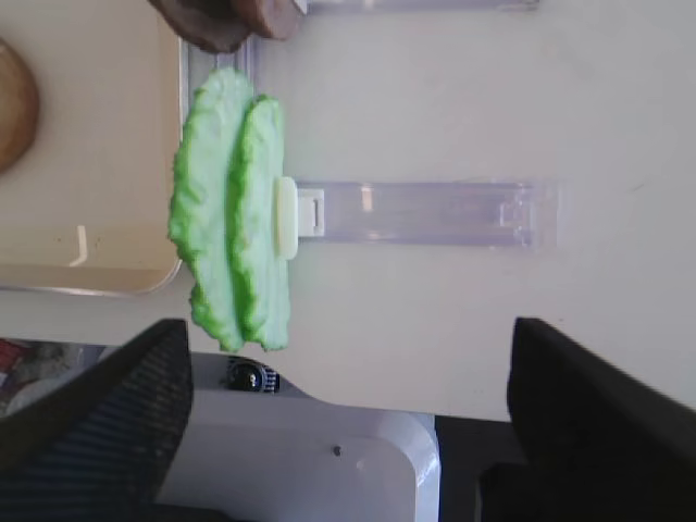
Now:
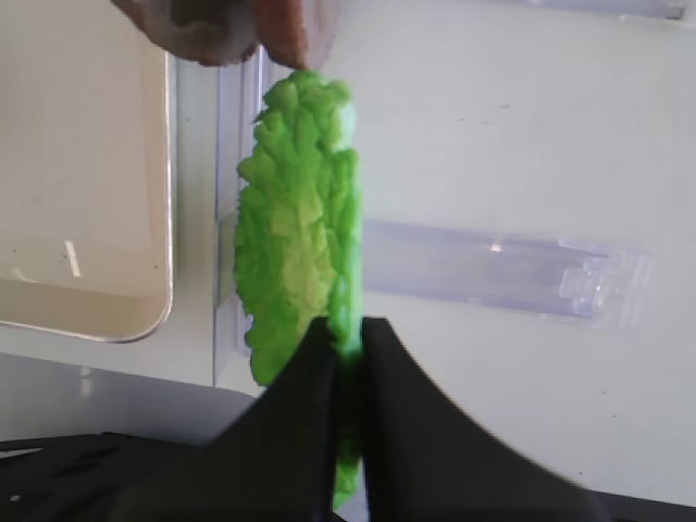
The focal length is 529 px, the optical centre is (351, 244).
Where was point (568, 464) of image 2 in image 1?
hidden
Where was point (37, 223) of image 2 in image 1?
[80, 215]
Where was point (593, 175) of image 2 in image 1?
[505, 122]
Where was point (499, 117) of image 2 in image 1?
[426, 87]
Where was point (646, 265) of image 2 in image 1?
[565, 192]
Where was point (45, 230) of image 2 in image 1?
[86, 220]
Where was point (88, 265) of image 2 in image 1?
[119, 247]
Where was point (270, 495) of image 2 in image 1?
on the gripper
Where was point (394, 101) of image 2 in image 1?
[347, 84]
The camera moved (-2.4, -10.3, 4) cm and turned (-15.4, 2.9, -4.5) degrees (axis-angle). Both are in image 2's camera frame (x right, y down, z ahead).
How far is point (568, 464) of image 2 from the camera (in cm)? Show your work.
Same point in image 1: hidden, so can't triangulate
Depth by eye ≈ 27.3 cm
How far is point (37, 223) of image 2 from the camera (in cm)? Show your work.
Same point in image 1: (80, 215)
Lens distortion: small
Without the rotation = (80, 215) rotated by (15.4, -2.9, 4.5) degrees = (37, 39)
Disparity in y = 39 - 223 = -184 px
Pixels from centre = 39 - 244 = -205 px
Depth = (focal length * move down - pixels from centre * move ahead) / disparity = (529 * (-10.3) - (-205) * 4) / (-184) = (-5448.7 - (-820)) / (-184) = -4628.7 / (-184) = 25.2 cm
